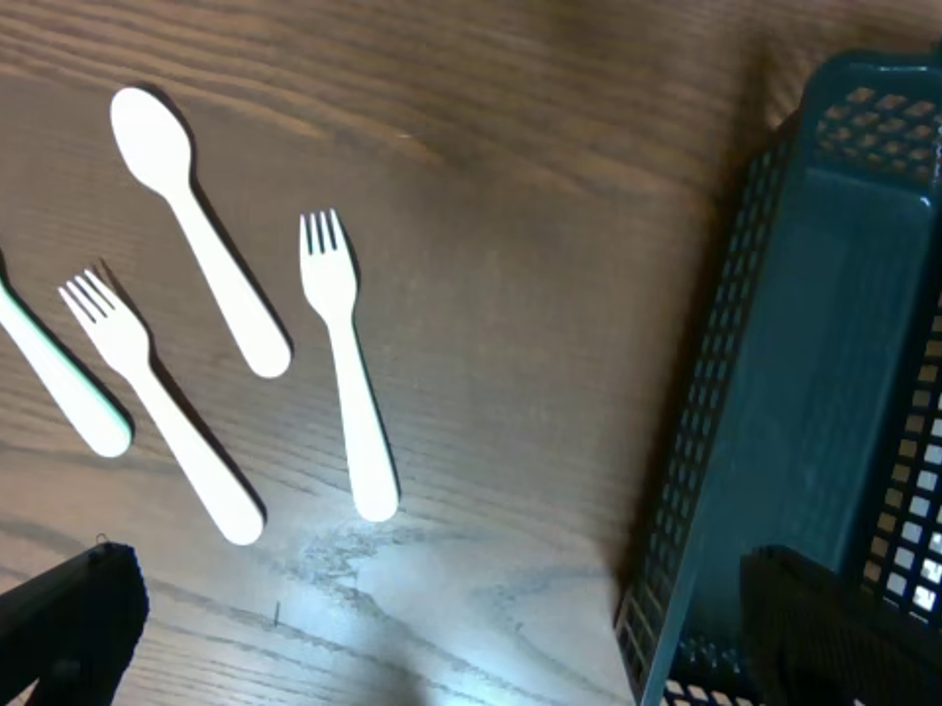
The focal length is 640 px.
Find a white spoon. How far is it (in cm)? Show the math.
Location: (154, 140)
Edge pixels: (127, 89), (271, 376)
Apparent size = sqrt((271 - 127)^2 + (376 - 89)^2) = 321 px
Actual size: about 16.1 cm
Depth = focal length * actual size / apparent size = 640 * 16.1 / 321 = 32.1 cm
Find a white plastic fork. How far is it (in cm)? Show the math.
Location: (114, 326)
Edge pixels: (77, 274), (256, 537)
Apparent size = sqrt((256 - 77)^2 + (537 - 274)^2) = 318 px
Actual size: about 16.5 cm
Depth = focal length * actual size / apparent size = 640 * 16.5 / 318 = 33.2 cm
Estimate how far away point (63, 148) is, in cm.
32.8
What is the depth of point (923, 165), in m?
0.298
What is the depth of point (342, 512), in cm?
33.1
